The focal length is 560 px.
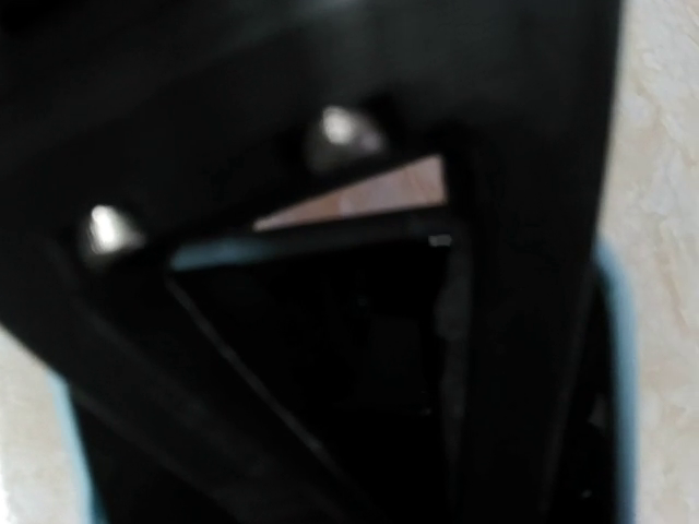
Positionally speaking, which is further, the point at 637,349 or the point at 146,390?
the point at 637,349

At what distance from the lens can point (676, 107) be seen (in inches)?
12.98

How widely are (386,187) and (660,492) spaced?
0.21 meters

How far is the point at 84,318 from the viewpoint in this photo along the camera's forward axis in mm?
47

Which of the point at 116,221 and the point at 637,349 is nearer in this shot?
the point at 116,221

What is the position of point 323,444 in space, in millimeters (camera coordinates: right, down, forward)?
(-2, 21, 63)

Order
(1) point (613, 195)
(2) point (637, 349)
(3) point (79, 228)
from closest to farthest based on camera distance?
(3) point (79, 228)
(2) point (637, 349)
(1) point (613, 195)

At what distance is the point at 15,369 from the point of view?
17.8cm

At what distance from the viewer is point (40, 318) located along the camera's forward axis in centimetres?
4.6

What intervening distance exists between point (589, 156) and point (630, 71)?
1.139ft

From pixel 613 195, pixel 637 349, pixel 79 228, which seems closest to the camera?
pixel 79 228

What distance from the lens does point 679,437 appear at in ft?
0.86

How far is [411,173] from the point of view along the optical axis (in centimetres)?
24.9

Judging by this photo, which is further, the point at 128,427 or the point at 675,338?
the point at 675,338

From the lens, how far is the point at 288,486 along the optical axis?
0.185 feet

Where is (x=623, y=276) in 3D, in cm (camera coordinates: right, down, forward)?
(14.7, 0.8, 27.5)

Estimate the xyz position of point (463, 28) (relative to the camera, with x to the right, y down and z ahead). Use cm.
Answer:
(0.8, -1.6, 3.6)

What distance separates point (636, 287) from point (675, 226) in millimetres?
57

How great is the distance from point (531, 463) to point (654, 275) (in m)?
0.28

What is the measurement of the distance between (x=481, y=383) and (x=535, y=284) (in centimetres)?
1.1

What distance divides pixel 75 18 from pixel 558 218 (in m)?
0.04

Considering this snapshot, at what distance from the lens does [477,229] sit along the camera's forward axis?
4.4 centimetres

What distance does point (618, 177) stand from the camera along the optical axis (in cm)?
29.2
